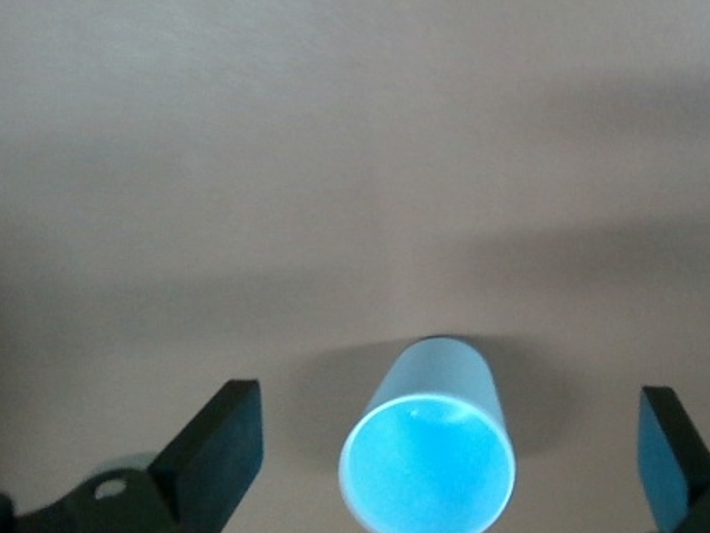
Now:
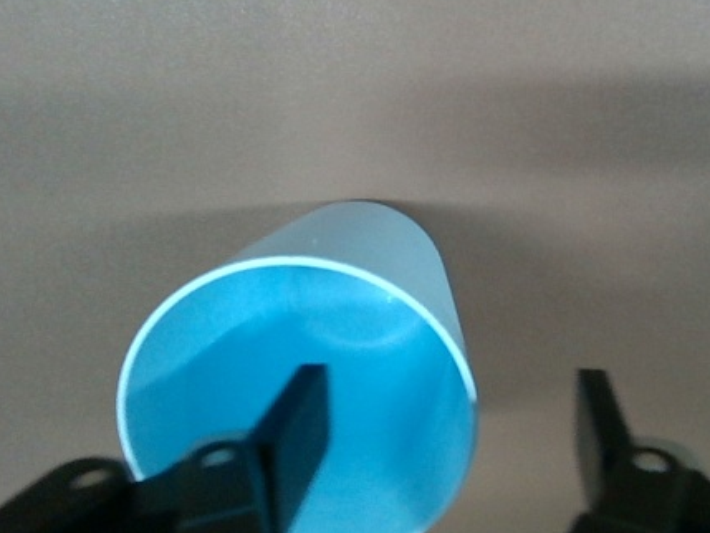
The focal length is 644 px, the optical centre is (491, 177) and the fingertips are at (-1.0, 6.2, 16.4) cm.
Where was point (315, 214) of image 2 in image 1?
[412, 349]
